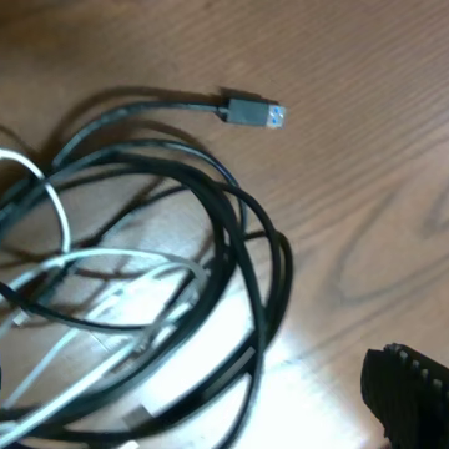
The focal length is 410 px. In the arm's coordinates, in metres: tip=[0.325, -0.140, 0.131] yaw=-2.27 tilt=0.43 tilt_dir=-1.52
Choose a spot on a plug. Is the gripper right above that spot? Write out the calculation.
Plug: pixel (253, 112)
Where the gripper would land: (102, 245)
Gap right in the picture ~ 0.087 m
Gap up in the picture ~ 0.074 m
Picture right, in the arm's axes = (cos(yaw), sin(yaw)) = (cos(-2.27), sin(-2.27)) = (-0.644, -0.765)
Picture up, in the arm's axes = (-sin(yaw), cos(yaw)) = (0.765, -0.644)
Move = gap right * picture right + gap up * picture up = 0.087 * (-0.644, -0.765) + 0.074 * (0.765, -0.644) = (0.001, -0.114) m
Goal = tip + move = (0.325, -0.140) + (0.001, -0.114) = (0.326, -0.254) m
Length of the move = sqrt(0.001**2 + (-0.114)**2) = 0.114 m
Lined up (within 0.02 m)? 0.114 >= 0.02, so no
